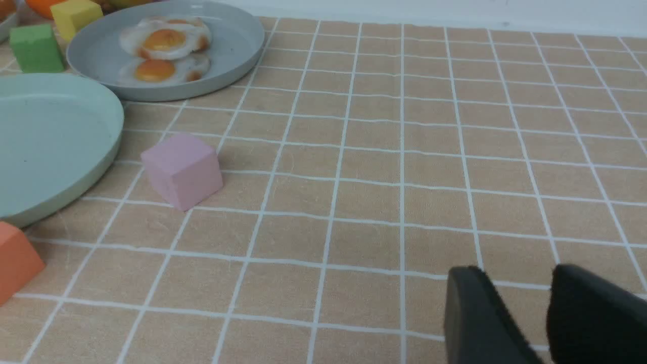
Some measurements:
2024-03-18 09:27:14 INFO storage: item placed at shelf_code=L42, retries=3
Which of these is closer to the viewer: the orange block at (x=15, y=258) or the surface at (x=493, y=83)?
the orange block at (x=15, y=258)
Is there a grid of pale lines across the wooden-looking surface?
Yes, there is.
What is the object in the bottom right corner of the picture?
A dark gripper
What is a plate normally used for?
A plate is normally used for holding and serving food.
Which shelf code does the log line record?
The log line records shelf code L42.
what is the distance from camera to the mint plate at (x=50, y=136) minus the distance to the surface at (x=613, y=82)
-0.097 metres
